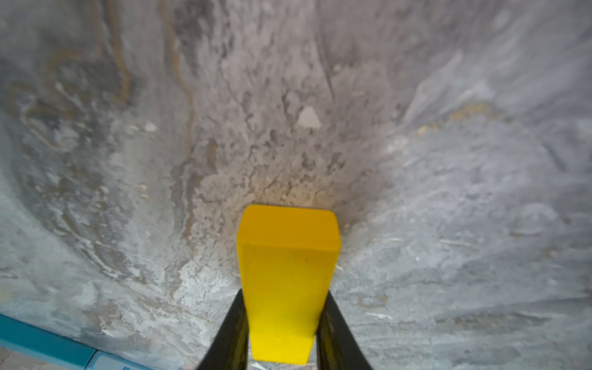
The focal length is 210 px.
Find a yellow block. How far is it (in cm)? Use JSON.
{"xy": [288, 242], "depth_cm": 6.1}
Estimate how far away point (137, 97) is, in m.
0.057
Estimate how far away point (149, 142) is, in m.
0.064
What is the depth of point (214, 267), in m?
0.096
